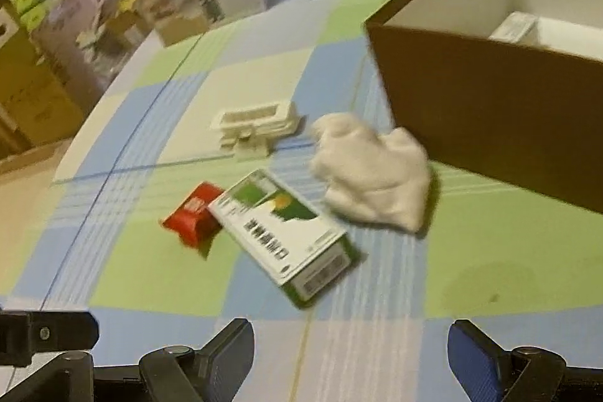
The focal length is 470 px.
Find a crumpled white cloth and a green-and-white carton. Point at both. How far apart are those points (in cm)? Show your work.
Crumpled white cloth: at (374, 178), depth ≈ 30.6 cm
Green-and-white carton: at (285, 234), depth ≈ 30.9 cm
Gap in the image plane ≈ 6.9 cm
Depth gap = 30.9 − 30.6 = 0.3 cm
Distance = √(gap in the image plane² + depth gap²) = √(6.9² + 0.3²) = 6.9 cm
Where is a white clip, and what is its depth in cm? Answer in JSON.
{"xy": [256, 120], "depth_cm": 41.6}
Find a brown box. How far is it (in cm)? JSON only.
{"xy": [589, 154], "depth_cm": 25.2}
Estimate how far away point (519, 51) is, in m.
0.229
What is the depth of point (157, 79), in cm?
60.2
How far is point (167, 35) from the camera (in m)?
0.649
